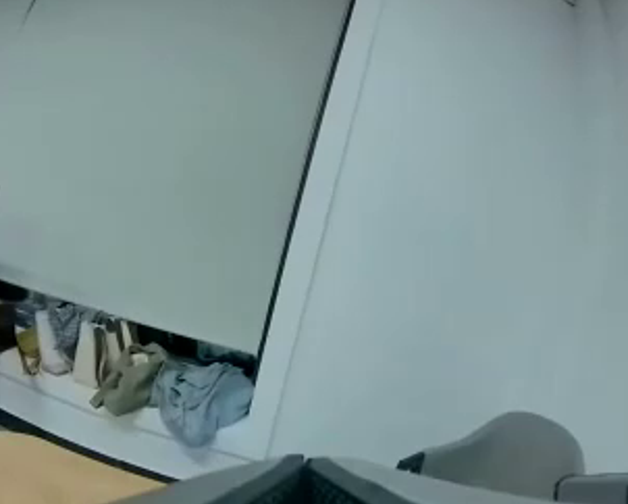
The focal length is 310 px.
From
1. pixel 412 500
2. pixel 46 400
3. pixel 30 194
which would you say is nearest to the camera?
pixel 412 500

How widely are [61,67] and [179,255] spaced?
3.717ft

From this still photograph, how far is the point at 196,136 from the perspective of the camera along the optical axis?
119.4 cm

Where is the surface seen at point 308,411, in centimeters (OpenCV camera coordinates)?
(-1.7, 54.2, 98.0)

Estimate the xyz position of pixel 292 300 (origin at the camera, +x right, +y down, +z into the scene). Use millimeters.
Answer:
(-70, 156, 996)

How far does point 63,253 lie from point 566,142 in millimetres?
2154

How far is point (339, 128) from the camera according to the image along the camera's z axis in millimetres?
1045

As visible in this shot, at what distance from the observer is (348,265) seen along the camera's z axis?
3.332 ft

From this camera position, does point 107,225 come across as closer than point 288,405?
No

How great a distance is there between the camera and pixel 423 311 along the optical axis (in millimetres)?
1018

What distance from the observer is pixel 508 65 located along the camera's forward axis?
43.71 inches

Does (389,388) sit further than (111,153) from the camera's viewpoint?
No

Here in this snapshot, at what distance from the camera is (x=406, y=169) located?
1047mm

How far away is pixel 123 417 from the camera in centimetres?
94.8

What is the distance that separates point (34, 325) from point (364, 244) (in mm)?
1421

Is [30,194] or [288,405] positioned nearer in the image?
[288,405]

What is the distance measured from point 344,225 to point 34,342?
1322mm

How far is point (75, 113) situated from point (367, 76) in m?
1.23

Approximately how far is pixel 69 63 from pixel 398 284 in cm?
175.5

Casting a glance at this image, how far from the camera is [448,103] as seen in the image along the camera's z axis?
1074 millimetres

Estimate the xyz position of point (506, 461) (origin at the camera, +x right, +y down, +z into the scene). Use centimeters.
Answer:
(54.1, 55.6, 66.5)

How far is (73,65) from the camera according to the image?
1.18 metres

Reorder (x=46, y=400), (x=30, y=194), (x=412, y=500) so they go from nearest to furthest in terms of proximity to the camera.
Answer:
1. (x=412, y=500)
2. (x=46, y=400)
3. (x=30, y=194)
